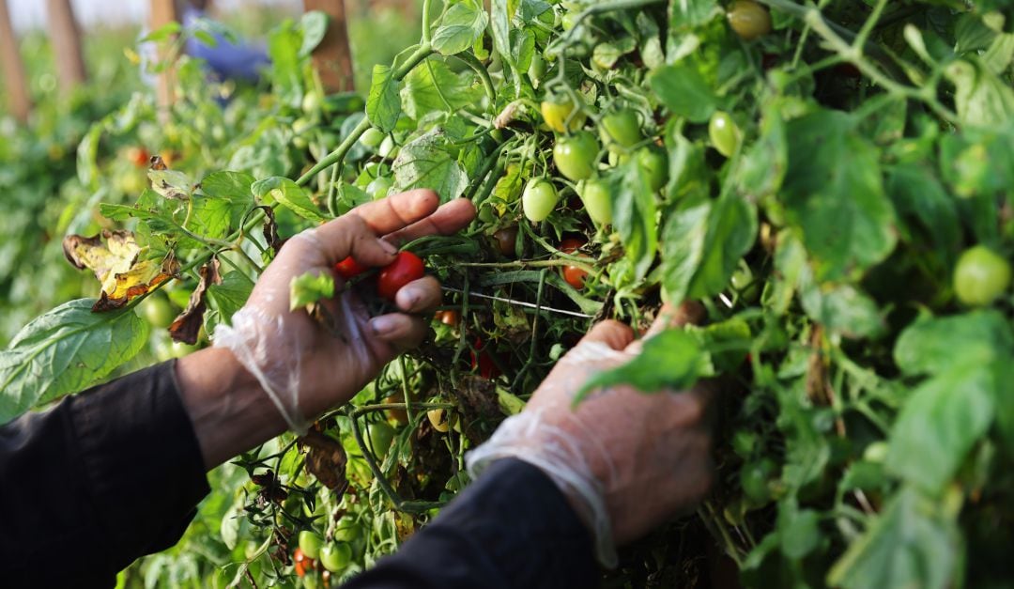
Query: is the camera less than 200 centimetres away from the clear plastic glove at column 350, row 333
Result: Yes
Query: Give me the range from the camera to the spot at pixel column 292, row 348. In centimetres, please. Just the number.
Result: 78.3
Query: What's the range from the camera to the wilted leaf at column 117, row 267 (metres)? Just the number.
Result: 0.858
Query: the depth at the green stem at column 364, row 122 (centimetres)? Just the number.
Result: 86.5
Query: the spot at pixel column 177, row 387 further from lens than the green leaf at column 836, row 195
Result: Yes
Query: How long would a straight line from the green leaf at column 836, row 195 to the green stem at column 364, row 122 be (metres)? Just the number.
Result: 0.354
